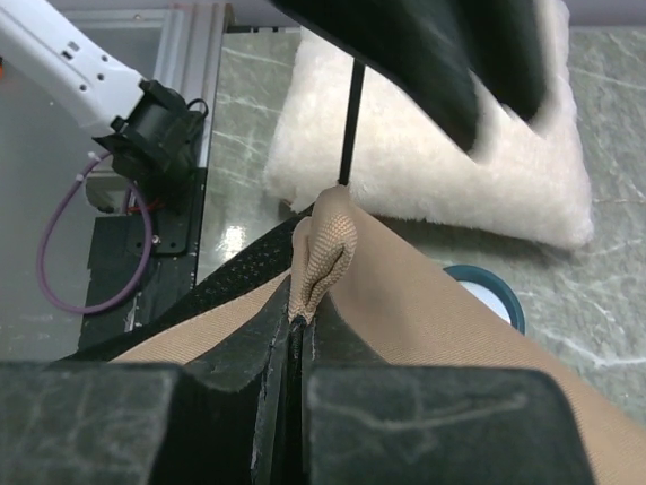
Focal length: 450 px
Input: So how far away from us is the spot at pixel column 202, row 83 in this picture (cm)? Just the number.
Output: 60.6
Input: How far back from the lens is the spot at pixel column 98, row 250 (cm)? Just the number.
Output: 51.4
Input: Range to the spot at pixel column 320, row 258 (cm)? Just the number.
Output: 10.5
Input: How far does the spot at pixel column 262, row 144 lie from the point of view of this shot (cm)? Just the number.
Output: 57.4
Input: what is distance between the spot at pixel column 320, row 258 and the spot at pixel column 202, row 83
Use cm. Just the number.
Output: 57.3
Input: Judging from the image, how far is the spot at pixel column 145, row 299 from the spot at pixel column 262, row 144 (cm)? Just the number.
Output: 23.9
